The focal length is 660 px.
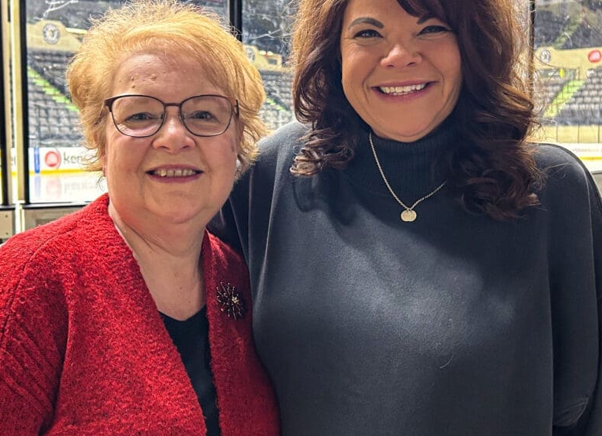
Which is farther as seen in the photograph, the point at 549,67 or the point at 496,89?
the point at 549,67

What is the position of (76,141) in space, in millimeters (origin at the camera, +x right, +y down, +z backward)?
(-1226, -416, -3583)

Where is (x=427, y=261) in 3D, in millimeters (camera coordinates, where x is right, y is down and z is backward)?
(232, 80, -1234)

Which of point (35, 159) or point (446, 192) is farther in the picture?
point (35, 159)

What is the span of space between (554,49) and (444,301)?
6782 millimetres

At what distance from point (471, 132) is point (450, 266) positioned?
10.6 inches

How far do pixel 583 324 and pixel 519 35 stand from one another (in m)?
0.58

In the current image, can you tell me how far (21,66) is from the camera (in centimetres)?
336

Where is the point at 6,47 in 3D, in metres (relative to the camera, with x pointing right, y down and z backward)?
(-1.51, -0.87, -3.34)

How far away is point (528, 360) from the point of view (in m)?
1.17

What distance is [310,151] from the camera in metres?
1.41

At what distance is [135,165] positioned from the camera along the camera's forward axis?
114cm

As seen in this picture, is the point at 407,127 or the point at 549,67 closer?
the point at 407,127

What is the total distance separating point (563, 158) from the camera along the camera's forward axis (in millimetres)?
1275

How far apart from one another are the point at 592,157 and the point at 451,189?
7.28 m

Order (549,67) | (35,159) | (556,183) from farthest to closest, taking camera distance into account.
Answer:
1. (549,67)
2. (35,159)
3. (556,183)

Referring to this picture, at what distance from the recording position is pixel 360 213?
132 centimetres

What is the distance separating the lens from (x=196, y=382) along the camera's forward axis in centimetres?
116

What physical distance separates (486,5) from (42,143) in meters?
2.87

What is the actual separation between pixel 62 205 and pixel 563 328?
293 cm

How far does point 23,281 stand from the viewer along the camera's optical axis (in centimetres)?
102

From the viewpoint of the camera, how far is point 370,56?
1.27 metres

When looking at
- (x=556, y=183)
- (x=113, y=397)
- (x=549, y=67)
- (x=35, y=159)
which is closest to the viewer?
(x=113, y=397)
